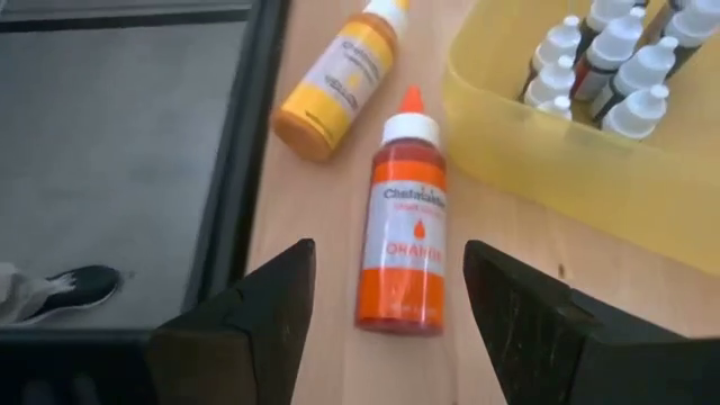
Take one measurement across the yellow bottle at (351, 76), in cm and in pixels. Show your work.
True size ≈ 3.3 cm
Edges: (320, 55), (374, 92)
Size in pixels = √((374 - 320)² + (92 - 55)²) = 65 px
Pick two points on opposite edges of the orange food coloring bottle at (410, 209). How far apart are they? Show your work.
True size ≈ 3.2 cm
Edges: (368, 207), (446, 212)
Size in pixels = √((446 - 368)² + (212 - 207)²) = 78 px
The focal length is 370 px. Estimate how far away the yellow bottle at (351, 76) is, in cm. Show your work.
Depth = focal length · true size / size in pixels = 370 · 3.3 / 65 = 18.8 cm
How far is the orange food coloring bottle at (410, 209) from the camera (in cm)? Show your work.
Depth = focal length · true size / size in pixels = 370 · 3.2 / 78 = 15.2 cm
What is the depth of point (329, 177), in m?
0.194
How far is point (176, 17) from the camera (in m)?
1.516
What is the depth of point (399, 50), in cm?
22.7
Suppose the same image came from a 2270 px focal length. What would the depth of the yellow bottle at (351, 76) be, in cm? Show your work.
Depth = focal length · true size / size in pixels = 2270 · 3.3 / 65 = 115.2 cm
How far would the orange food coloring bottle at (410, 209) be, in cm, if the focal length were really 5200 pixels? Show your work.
Depth = focal length · true size / size in pixels = 5200 · 3.2 / 78 = 213.3 cm
